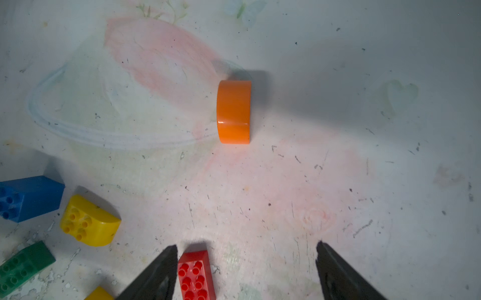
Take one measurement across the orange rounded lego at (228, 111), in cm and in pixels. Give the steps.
Real size ≈ 3.3 cm
Edge pixels: (216, 111), (250, 112)
Size in the image = √((250 - 216)² + (112 - 111)²) = 34 px
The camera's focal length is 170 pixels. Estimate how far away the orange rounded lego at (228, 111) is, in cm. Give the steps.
Depth = focal length × real size / size in the image = 170 × 3.3 / 34 = 16.5 cm
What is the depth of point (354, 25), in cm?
20.0
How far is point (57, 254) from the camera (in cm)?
22.4
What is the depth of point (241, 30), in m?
0.206
